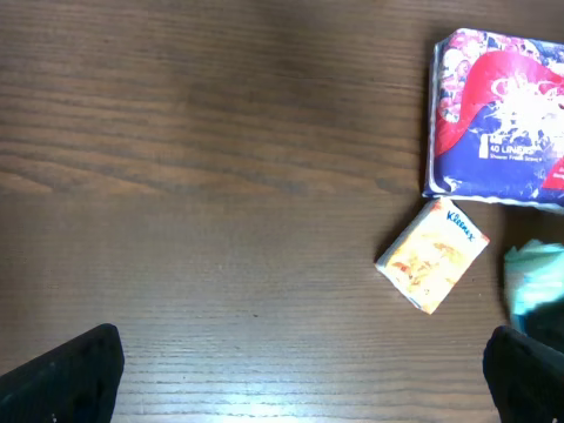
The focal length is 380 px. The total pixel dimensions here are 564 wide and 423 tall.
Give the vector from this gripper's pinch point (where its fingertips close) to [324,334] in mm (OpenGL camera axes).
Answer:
(29, -61, -198)

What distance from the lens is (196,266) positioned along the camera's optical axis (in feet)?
0.94

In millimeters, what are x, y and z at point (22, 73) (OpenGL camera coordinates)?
(-190, 102, -288)

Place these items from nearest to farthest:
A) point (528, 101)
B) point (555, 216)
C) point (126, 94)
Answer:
point (528, 101), point (126, 94), point (555, 216)

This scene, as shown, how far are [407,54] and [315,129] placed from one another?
0.11 meters

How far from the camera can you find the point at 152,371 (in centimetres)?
27.9

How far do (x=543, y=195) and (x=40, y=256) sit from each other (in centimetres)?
36.5

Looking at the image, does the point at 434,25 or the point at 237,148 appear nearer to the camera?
the point at 237,148

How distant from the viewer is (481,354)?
304mm

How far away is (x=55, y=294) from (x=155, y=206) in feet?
0.30

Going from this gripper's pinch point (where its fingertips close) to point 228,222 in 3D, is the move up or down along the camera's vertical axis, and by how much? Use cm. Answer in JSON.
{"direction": "up", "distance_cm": 2.6}

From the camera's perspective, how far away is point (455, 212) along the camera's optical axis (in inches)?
11.11

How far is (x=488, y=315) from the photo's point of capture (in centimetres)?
30.7

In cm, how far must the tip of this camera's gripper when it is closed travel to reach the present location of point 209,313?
20.4

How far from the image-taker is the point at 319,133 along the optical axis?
1.005 feet

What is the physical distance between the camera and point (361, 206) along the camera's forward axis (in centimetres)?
30.4

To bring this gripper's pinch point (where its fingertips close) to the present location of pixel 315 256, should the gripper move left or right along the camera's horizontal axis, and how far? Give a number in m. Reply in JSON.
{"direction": "right", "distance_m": 0.022}

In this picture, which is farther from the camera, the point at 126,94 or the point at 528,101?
the point at 126,94

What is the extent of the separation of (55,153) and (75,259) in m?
0.08

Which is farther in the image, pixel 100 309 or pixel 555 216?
pixel 555 216

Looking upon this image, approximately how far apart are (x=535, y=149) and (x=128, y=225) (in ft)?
0.98

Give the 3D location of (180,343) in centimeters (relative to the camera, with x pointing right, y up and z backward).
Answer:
(-7.4, -9.7, -28.2)

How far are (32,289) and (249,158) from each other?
0.18 metres

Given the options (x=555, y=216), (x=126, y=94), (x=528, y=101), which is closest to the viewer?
(x=528, y=101)

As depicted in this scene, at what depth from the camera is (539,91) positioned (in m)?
0.27

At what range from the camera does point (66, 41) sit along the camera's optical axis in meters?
0.29

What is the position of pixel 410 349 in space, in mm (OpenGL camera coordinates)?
(103, -110, -298)
